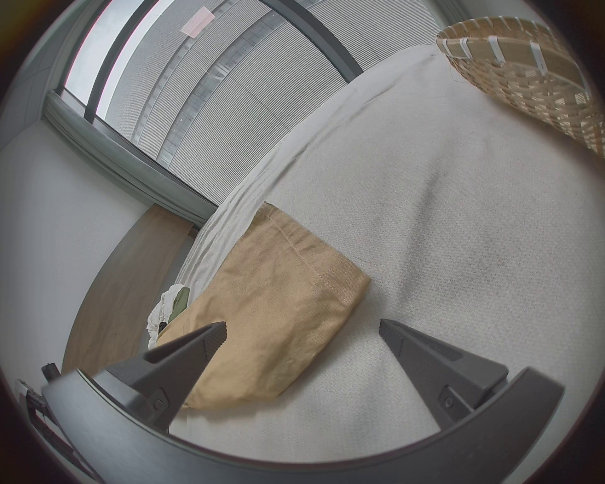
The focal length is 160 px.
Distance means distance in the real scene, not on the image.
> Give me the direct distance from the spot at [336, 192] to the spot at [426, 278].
Approx. 0.125 metres.
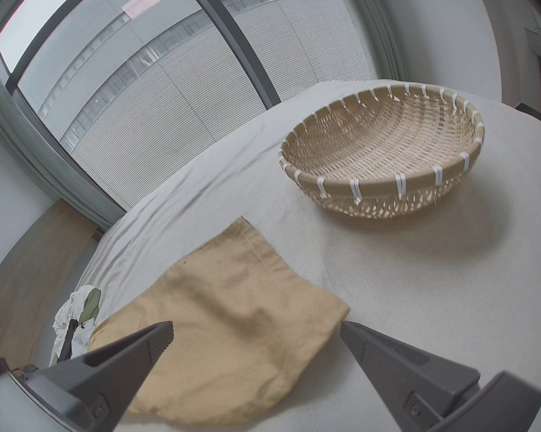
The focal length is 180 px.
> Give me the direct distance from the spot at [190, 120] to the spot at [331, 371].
Approx. 1.403 metres.
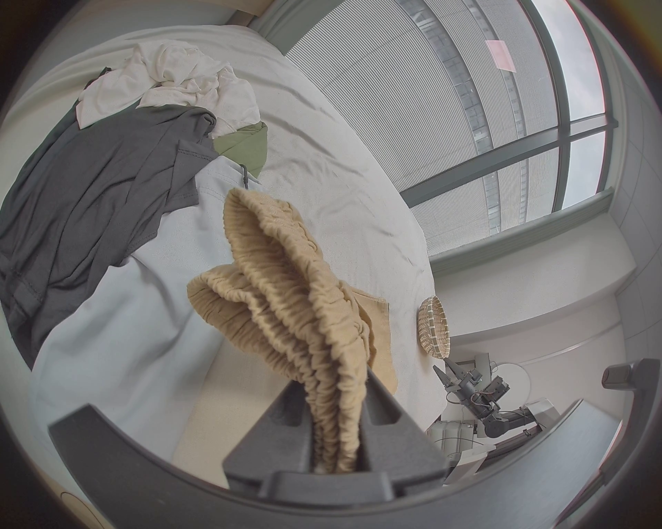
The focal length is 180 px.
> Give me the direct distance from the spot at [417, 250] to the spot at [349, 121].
Approx. 0.923 metres.
